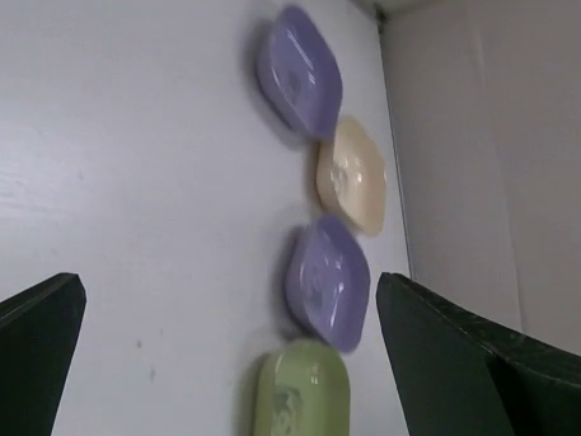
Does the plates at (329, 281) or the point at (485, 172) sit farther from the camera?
The point at (485, 172)
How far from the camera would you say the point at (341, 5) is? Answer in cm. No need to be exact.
Around 79 cm
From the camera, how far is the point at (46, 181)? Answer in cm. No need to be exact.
Around 33 cm
